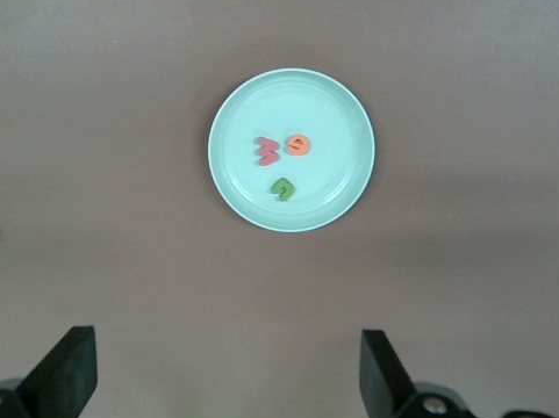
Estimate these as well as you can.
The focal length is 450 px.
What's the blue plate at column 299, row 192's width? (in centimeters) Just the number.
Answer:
20
